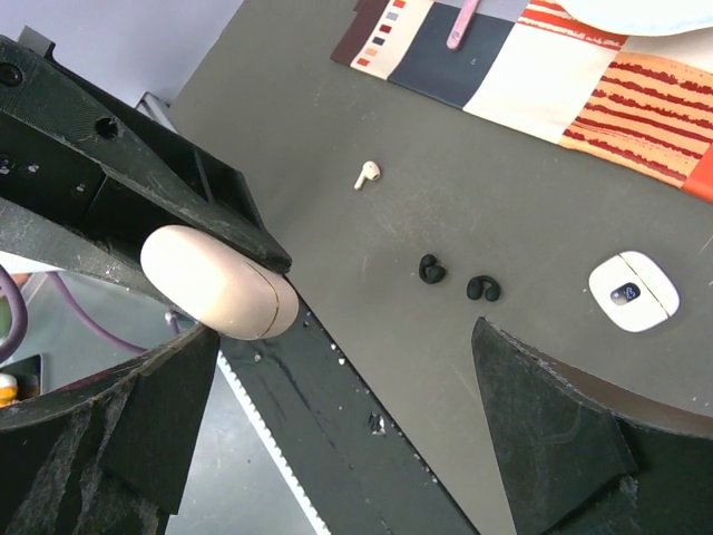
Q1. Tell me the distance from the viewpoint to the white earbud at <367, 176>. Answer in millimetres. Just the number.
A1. 431

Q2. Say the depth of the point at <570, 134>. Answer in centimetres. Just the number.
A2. 34.4

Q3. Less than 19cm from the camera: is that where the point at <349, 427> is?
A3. No

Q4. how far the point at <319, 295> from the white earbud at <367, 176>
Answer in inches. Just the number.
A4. 5.1

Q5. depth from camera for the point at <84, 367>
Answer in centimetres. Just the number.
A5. 61.2

